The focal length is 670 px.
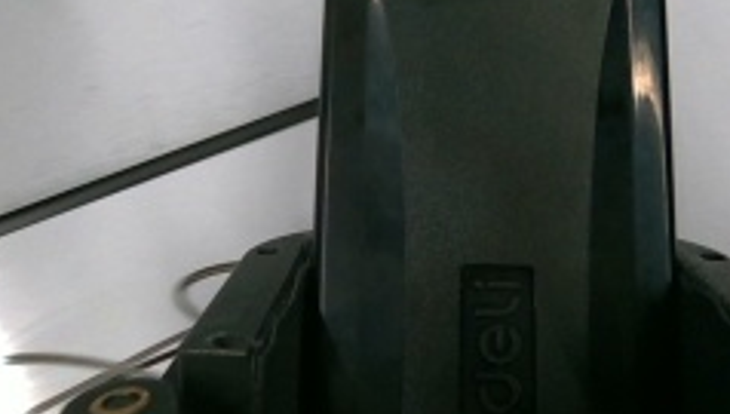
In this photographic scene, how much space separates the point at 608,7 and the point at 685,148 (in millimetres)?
64

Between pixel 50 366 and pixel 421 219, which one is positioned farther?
pixel 50 366

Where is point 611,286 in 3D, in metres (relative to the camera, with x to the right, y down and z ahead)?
(0.029, 0.009, 0.077)

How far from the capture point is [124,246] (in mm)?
115

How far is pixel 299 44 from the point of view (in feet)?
0.422

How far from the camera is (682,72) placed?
13.7cm

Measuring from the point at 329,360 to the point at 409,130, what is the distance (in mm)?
29

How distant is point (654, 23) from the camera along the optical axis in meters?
0.082

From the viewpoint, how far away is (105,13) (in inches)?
4.96

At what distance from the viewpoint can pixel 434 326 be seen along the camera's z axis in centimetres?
7.6

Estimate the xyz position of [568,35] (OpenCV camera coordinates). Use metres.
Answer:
(0.025, -0.021, 0.082)

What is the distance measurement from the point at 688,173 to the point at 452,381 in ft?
0.279

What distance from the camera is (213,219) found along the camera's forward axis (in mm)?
118

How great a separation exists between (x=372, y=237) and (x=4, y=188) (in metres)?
0.074

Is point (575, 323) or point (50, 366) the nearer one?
point (575, 323)

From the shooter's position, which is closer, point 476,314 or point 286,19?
point 476,314

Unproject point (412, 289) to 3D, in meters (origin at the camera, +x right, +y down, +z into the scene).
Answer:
(0.006, 0.010, 0.077)

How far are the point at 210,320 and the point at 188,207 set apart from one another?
5.1cm

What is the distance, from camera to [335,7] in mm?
84

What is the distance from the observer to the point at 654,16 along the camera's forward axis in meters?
0.082

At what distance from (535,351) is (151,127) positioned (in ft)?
0.264
